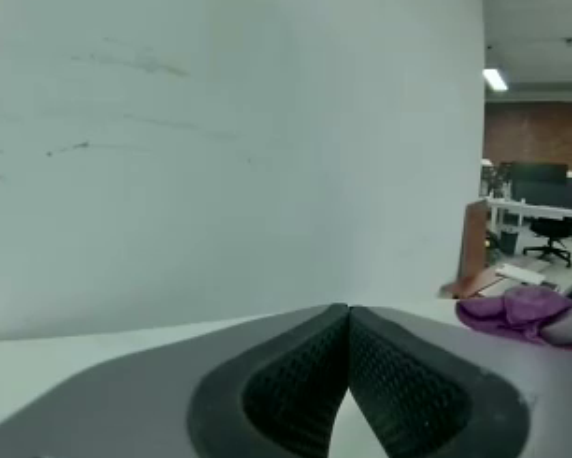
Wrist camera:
Pixel (270, 71) lies at roughly 35.1 centimetres from the camera.
The camera is separated from pixel (552, 14) by 160.0 centimetres.
As far as I can tell, pixel (298, 365) is 8.6 centimetres from the camera.
